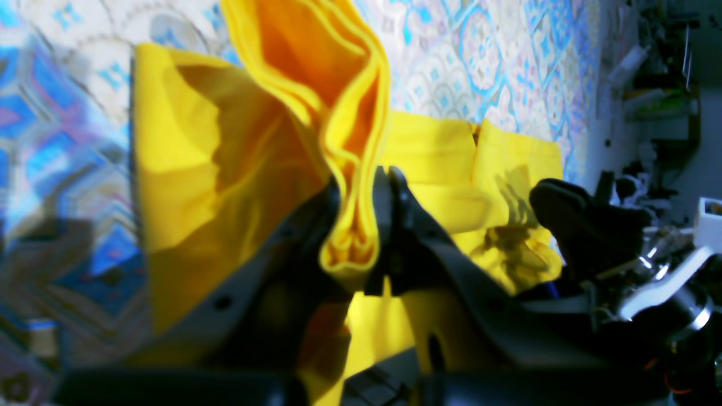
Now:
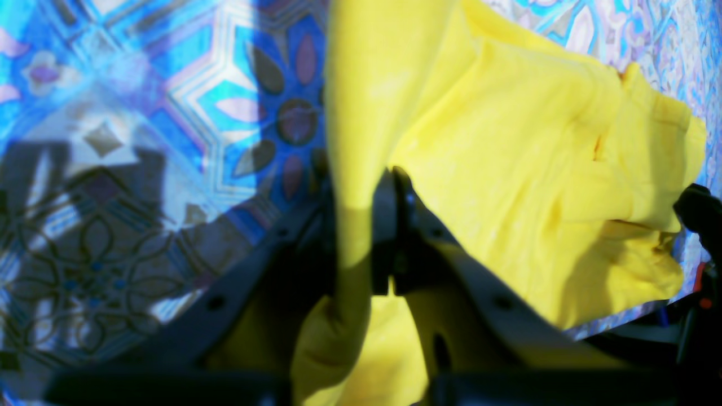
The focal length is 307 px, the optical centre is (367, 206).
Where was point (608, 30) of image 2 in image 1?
[384, 20]
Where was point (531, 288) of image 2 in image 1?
hidden
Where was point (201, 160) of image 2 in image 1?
out of view
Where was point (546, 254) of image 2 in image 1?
hidden
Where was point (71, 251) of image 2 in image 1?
out of view
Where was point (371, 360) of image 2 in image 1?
hidden
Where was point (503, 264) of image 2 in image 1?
hidden
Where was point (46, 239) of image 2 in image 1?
out of view
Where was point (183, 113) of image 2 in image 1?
out of view
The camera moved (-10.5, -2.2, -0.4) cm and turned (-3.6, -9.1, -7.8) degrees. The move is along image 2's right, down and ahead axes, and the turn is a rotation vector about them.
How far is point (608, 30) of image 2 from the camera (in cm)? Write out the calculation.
In image 1: (384, 20)
Lens distortion: small
Without the rotation = (384, 20) rotated by (3.6, 9.1, 7.8) degrees = (464, -6)
Shift in x = 464 − 608 = -144 px
Pixels from centre = 464 − 367 = 97 px
Depth = (focal length × move right − pixels from centre × move ahead) ÷ shift = (307 × (-10.5) − 97 × (-0.4)) ÷ (-144) = (-3223.5 − (-38.8)) ÷ (-144) = -3184.7 ÷ (-144) = 22.1 cm
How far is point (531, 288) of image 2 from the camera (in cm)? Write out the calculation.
In image 1: hidden, so can't triangulate
Estimated depth ≈ 21.4 cm
